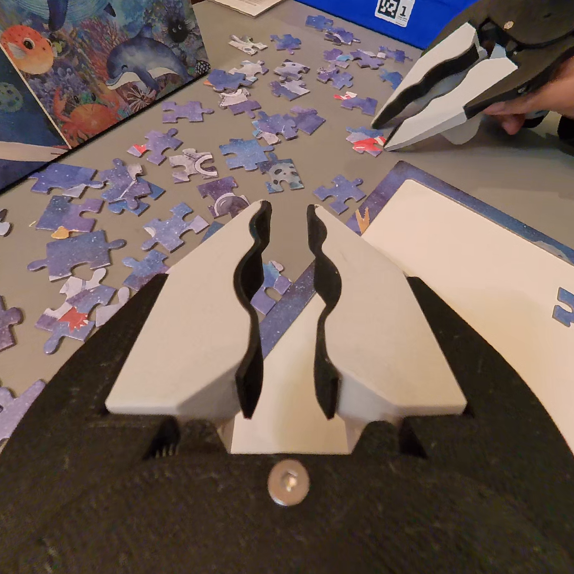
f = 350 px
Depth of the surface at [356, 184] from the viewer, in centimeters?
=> 25.8 centimeters
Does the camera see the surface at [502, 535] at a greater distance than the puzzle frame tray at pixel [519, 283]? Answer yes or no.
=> no
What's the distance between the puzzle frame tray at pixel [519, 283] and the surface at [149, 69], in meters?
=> 0.316 meters
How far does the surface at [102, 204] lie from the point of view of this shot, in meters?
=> 0.226 meters
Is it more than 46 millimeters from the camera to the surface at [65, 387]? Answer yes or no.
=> yes
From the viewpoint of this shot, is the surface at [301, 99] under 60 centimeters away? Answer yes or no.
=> yes
